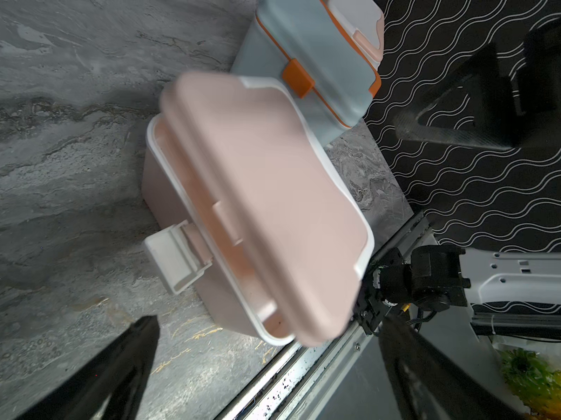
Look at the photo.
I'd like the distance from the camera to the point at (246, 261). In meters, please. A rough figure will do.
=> Looks like 0.18 meters.
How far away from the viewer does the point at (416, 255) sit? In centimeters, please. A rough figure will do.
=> The camera is 41 centimeters from the point at (416, 255).
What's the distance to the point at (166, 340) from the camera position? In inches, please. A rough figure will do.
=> 10 inches.
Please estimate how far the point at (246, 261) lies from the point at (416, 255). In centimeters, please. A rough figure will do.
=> Roughly 35 centimeters.
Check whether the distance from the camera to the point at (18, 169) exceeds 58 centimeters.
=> No.
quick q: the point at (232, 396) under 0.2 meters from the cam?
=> No.
